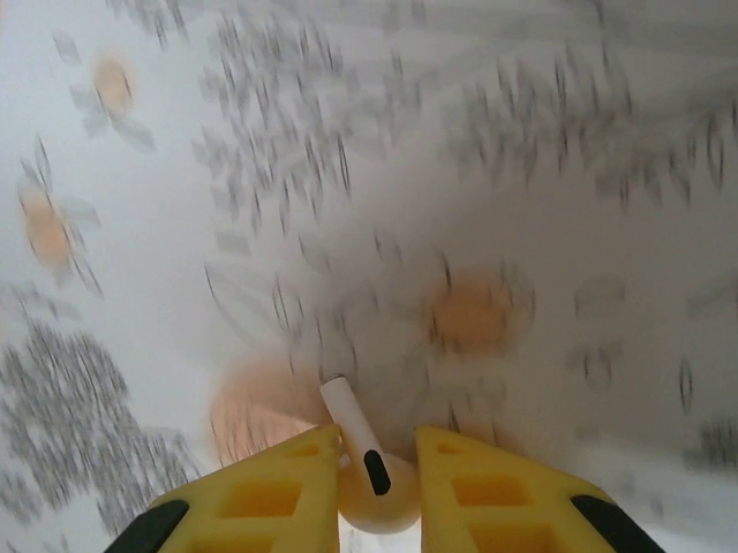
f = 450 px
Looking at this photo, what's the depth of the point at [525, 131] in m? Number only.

0.078

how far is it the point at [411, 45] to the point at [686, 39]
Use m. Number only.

0.043

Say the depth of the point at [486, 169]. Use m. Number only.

0.081

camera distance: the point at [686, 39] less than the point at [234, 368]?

yes

